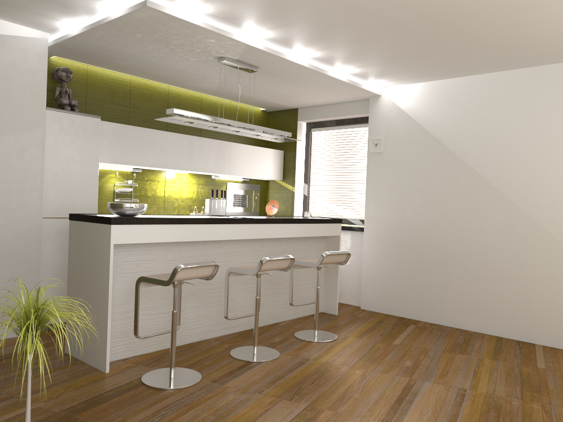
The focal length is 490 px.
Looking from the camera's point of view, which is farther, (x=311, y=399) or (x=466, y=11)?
(x=466, y=11)

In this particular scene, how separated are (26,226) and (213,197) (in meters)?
2.65

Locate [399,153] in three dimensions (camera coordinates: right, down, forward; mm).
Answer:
(1415, -686, 5822)

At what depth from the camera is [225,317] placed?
4085 millimetres

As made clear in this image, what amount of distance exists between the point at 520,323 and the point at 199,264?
3451 mm

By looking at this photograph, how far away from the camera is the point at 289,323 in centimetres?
524

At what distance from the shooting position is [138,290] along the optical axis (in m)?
3.41

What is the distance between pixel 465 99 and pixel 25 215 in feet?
15.0

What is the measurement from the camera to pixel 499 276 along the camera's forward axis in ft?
16.6

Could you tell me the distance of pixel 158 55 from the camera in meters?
4.72

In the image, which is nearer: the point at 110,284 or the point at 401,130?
the point at 110,284

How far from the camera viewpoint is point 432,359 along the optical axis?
4178 mm

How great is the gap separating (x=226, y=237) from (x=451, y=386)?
85.8 inches

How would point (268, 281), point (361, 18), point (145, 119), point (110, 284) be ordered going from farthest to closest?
point (145, 119), point (268, 281), point (361, 18), point (110, 284)

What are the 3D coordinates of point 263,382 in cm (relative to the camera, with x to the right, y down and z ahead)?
(-13, 123, 348)

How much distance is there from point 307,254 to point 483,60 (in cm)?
271

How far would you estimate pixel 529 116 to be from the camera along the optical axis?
4.89 m

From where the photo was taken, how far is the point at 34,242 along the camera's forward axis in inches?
175

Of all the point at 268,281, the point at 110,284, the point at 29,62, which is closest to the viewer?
the point at 110,284

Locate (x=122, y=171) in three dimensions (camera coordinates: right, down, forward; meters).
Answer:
(-1.82, -0.46, 5.58)

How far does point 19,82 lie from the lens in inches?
168

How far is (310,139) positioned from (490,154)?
269 cm

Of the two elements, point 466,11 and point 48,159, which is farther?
point 48,159
